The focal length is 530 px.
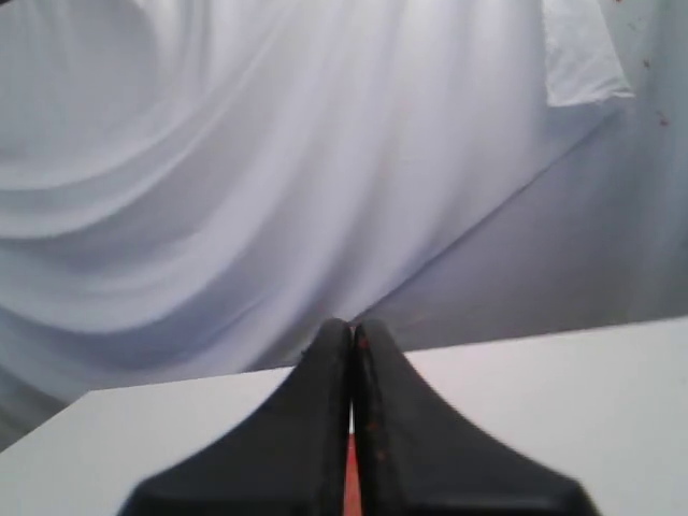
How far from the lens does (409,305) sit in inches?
51.21

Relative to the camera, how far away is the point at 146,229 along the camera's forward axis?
129.1cm

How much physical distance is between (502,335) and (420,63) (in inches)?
25.90

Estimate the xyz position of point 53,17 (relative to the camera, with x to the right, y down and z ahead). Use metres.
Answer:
(-0.664, -0.502, 1.226)

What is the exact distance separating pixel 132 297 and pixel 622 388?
115.0cm

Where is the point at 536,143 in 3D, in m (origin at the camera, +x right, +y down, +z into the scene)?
(0.415, -0.199, 1.140)

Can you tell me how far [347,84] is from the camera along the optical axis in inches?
45.58

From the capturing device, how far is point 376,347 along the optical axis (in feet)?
0.35

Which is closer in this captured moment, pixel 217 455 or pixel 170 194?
pixel 217 455

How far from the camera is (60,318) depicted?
141.5cm

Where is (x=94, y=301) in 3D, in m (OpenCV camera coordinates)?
(-0.646, 0.169, 1.385)

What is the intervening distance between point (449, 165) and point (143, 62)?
0.72 metres

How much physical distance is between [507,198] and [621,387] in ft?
2.21

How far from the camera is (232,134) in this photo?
1.20 metres

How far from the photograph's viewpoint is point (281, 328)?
1320 mm

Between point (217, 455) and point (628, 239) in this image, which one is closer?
point (217, 455)

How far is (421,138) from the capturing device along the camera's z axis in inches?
46.32

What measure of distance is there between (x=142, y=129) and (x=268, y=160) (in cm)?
30.6

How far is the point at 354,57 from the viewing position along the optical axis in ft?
3.74

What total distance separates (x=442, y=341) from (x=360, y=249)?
1.011 feet

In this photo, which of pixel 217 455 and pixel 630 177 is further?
pixel 630 177
